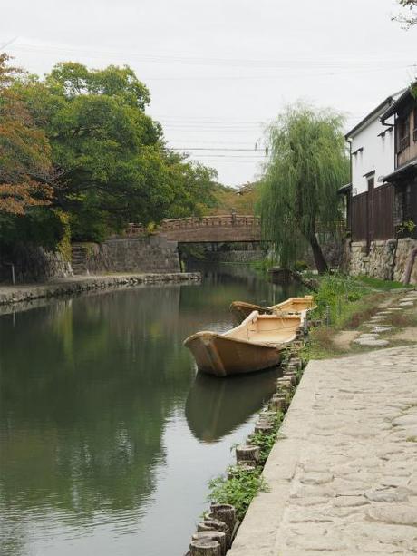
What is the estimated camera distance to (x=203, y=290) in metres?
37.6

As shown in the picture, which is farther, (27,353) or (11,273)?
(11,273)

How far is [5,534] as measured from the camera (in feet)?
19.9

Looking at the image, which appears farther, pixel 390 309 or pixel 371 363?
pixel 390 309

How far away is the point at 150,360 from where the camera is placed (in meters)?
15.4

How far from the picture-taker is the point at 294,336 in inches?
554

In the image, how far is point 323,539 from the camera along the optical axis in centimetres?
421

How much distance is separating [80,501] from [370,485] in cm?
297

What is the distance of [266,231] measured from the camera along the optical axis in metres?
34.3

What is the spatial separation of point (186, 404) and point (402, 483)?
6456mm

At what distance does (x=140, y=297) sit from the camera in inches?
1337

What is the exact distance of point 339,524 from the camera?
14.5 ft

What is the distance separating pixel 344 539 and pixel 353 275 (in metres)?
27.0

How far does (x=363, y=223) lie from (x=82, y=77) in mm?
12934

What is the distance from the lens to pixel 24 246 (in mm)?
35625

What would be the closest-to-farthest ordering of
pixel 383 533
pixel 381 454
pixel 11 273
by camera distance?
1. pixel 383 533
2. pixel 381 454
3. pixel 11 273

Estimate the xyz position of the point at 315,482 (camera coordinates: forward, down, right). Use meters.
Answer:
(5.19, 1.38, 0.72)

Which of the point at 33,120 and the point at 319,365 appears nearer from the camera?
the point at 319,365

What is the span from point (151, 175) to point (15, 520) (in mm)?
26353

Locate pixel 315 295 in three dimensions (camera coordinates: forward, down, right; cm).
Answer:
(1844, 42, 257)

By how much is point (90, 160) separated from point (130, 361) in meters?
15.4

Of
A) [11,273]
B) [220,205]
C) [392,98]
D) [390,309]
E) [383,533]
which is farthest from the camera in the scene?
[220,205]

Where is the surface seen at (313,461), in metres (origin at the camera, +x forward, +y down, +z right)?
(5.66, 1.36, 0.78)
